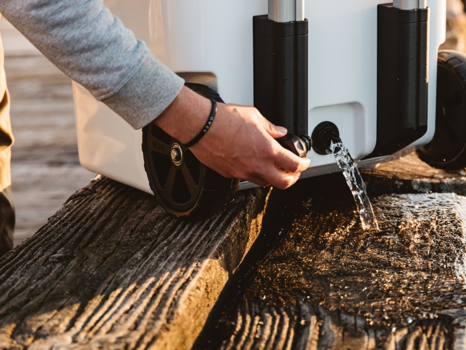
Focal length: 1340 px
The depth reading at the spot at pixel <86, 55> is 5.1 feet.
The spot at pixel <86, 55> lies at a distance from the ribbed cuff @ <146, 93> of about 0.3 feet.
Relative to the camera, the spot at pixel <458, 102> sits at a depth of 6.5 feet.
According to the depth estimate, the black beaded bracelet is 5.3 feet from the camera.
